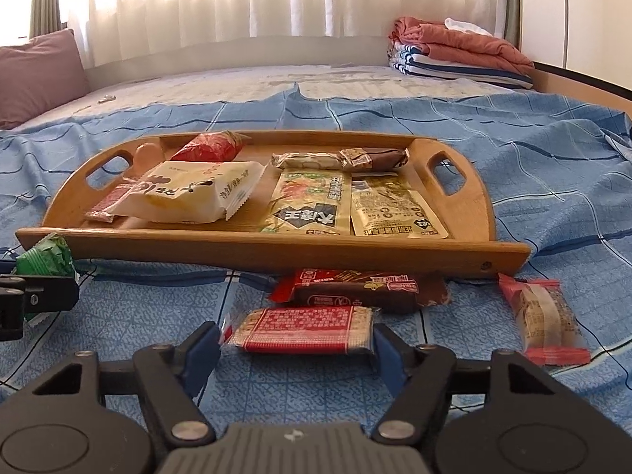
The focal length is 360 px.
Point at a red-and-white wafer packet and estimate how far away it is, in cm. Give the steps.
Location: (304, 328)
Endpoints: (301, 307), (301, 354)
Apparent size = 354 - 307 = 47 px
Real size ≈ 2.1 cm
Depth = focal length × real size / apparent size = 360 × 2.1 / 47 = 16.1 cm
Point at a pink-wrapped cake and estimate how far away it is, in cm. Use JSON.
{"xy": [546, 315], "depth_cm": 14.9}
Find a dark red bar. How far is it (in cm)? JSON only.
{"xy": [361, 289], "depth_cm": 18.0}
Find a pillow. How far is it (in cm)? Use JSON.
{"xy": [29, 73], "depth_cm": 104.7}
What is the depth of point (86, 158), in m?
0.398
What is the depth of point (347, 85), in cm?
93.6
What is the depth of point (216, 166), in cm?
28.6
